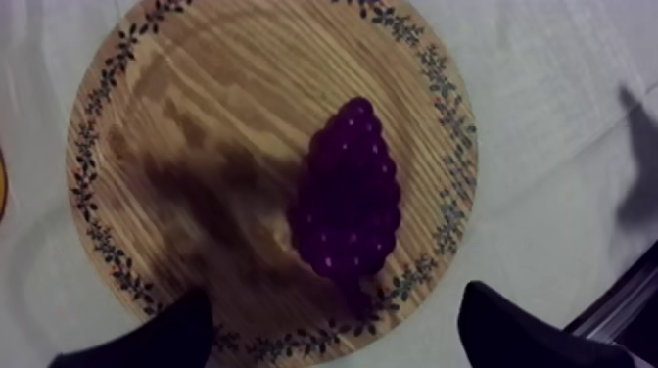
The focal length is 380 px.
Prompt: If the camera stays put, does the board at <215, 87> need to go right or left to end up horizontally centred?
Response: Right.

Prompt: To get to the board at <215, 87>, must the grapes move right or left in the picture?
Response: Left.

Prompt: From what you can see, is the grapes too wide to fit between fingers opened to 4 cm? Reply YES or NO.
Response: YES.

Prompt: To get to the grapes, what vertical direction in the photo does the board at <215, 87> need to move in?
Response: Down.

